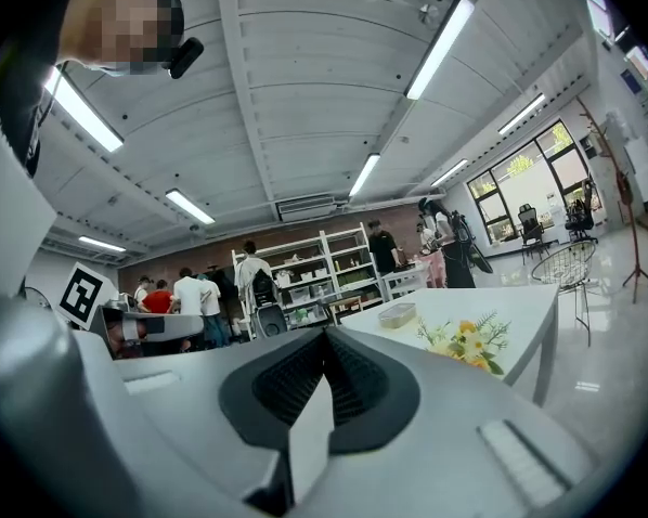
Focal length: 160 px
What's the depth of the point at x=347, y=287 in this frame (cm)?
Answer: 362 centimeters.
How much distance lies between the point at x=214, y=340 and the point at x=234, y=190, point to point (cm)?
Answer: 296 centimeters.
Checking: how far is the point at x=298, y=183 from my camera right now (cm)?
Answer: 302 centimeters.
